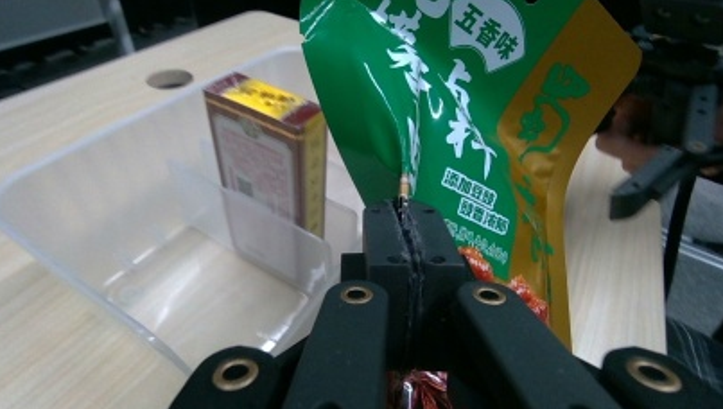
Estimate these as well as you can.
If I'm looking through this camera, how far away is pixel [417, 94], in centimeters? Around 13.3cm
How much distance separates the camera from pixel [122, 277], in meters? Around 0.252m
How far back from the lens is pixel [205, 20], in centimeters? Around 172.4cm
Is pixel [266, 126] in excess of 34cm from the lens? No
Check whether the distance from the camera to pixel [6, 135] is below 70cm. Yes
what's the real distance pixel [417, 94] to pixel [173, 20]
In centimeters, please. Around 233.4cm
